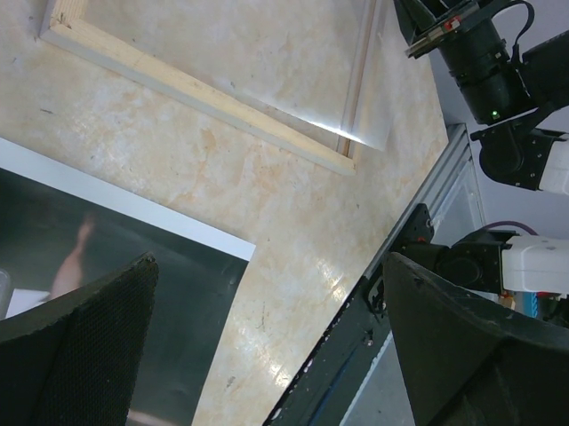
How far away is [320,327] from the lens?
46.6cm

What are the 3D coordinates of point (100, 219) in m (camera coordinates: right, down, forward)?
(-0.130, 0.005, 0.267)

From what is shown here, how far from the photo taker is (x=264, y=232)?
15.24 inches

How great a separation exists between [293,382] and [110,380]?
1.221ft

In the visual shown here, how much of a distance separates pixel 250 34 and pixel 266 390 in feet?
1.181

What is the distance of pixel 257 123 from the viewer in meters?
0.368

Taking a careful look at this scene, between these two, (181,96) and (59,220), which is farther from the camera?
(181,96)

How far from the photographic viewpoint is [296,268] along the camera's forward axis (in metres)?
0.426

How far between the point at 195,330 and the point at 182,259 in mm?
66

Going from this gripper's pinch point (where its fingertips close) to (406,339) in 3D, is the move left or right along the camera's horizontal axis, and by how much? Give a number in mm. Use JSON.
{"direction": "right", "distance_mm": 45}

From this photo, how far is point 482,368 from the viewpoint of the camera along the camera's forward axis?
83 millimetres

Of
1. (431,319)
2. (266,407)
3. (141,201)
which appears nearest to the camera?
(431,319)

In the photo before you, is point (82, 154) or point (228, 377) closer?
point (82, 154)

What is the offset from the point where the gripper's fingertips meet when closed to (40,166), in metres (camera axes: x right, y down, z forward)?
(-0.150, -0.049, 0.088)

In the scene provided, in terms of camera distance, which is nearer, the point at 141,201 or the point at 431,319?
the point at 431,319

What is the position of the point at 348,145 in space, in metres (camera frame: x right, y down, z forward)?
(0.079, -0.083, 0.477)

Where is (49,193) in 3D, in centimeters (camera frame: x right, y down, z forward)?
(-15.3, -1.3, 24.2)

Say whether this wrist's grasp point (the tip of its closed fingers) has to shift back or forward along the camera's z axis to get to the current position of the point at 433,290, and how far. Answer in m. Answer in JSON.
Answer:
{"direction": "back", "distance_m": 0.043}

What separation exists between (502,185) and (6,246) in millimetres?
807

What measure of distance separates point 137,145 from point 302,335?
281mm

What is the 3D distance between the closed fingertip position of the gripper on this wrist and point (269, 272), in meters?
0.252

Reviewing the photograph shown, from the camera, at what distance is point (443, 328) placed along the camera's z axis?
10.0 centimetres

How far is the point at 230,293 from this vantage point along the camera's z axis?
355 mm

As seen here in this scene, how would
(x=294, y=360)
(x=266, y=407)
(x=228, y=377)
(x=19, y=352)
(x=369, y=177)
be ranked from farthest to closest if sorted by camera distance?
1. (x=369, y=177)
2. (x=294, y=360)
3. (x=266, y=407)
4. (x=228, y=377)
5. (x=19, y=352)

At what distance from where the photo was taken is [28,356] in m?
0.066

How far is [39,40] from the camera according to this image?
23.4 cm

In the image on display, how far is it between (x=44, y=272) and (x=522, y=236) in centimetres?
50.3
